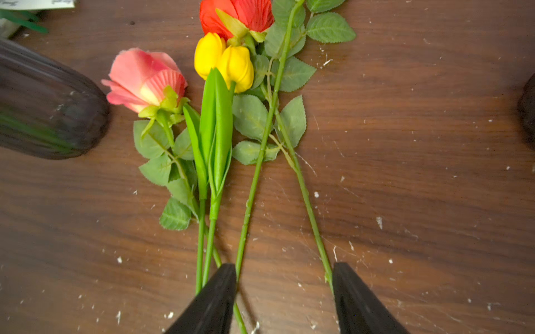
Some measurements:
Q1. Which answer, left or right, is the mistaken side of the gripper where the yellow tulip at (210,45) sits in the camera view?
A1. right

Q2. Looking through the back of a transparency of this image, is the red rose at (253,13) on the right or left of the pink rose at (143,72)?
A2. left

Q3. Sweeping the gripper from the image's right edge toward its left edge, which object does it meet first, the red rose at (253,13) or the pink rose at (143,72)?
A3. the red rose

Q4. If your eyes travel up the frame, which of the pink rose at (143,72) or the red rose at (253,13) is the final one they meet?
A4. the red rose

